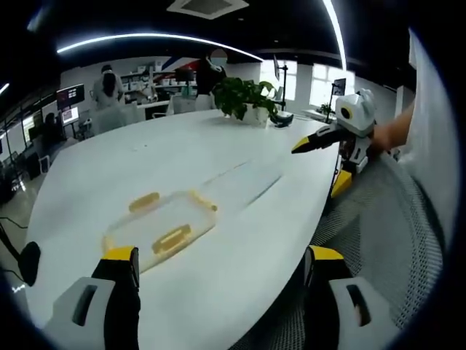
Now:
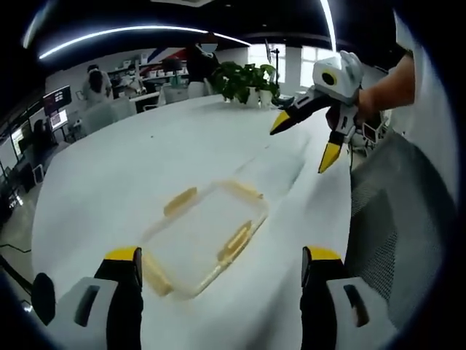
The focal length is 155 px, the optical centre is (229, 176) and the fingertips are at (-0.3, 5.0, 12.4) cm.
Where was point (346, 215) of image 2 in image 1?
[306, 236]
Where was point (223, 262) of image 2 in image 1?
[159, 254]
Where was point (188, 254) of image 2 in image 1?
[139, 244]
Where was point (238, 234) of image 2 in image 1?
[172, 234]
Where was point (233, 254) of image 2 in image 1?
[169, 250]
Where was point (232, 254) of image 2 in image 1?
[168, 250]
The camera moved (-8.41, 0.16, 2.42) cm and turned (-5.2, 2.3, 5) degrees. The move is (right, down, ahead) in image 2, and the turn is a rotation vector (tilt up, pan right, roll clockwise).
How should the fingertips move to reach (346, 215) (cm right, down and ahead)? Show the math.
Match in image 1: (306, 236)
Lens distortion: too large to triangulate
Depth: about 20.8 cm
Right of the camera: about 20.8 cm
Down from the camera: about 6.8 cm
From the fingertips = (right, down, depth) - fingertips = (20.8, 6.8, 20.8) - (-0.3, 5.0, 12.4) = (21.1, 1.8, 8.4) cm
If I closed now, would that point be between the fingertips? no
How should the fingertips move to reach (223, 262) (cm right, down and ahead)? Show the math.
Match in image 1: (159, 254)
Lens distortion: too large to triangulate
Depth: about 15.2 cm
Right of the camera: about -0.6 cm
Down from the camera: about 9.4 cm
From the fingertips = (right, down, depth) - fingertips = (-0.6, 9.4, 15.2) - (-0.3, 5.0, 12.4) = (-0.3, 4.4, 2.8) cm
If I closed now, would that point be between the fingertips? no
